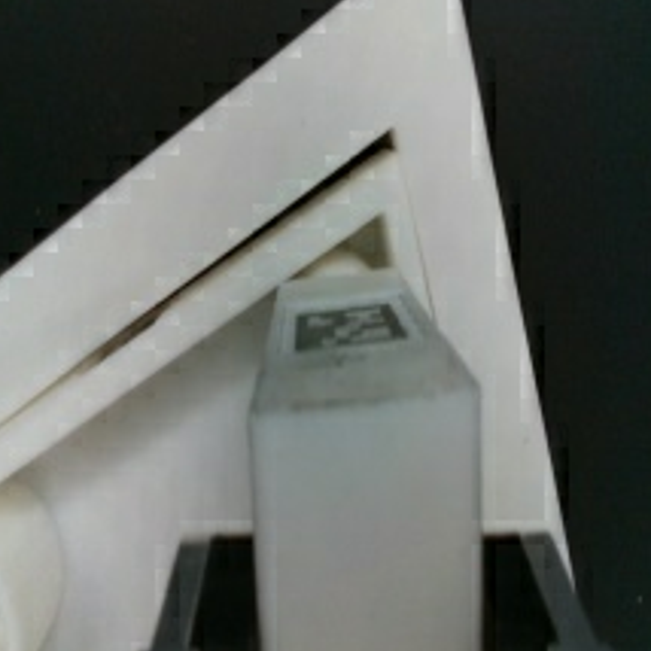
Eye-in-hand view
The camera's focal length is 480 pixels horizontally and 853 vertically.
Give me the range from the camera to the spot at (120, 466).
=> 0.170 m from the camera.
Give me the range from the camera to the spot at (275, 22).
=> 0.148 m from the camera.
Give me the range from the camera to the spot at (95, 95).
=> 0.154 m from the camera.
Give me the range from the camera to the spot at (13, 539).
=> 0.152 m from the camera.
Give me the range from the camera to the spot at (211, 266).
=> 0.134 m from the camera.
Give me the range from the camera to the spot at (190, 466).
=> 0.168 m from the camera.
